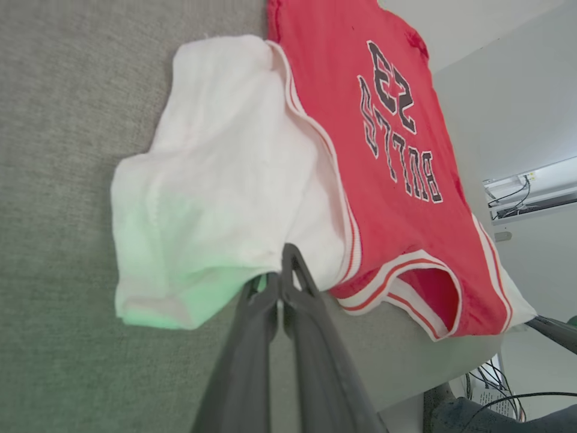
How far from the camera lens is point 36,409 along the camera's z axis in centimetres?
10.1

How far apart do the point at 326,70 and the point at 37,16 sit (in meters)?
0.158

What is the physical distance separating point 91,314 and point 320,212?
105mm

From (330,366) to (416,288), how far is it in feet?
0.742

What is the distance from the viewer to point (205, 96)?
0.426ft

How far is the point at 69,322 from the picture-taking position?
10.9 cm

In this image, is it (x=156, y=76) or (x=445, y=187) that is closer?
(x=156, y=76)

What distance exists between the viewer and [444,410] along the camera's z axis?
2.291ft

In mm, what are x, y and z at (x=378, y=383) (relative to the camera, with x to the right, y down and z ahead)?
(72, 133, 240)

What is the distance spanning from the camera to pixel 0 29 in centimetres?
10.2

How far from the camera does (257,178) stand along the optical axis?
0.384 ft

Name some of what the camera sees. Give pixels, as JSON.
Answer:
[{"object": "ledge carrying dark cables", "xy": [545, 192]}]

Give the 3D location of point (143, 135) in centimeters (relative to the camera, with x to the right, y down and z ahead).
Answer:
(-6.6, -3.7, 13.3)

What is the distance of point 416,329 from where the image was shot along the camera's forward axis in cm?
28.1

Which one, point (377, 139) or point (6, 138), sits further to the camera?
point (377, 139)

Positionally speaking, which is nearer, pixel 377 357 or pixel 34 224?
pixel 34 224

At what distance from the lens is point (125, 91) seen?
13.0cm

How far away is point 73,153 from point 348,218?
122 mm
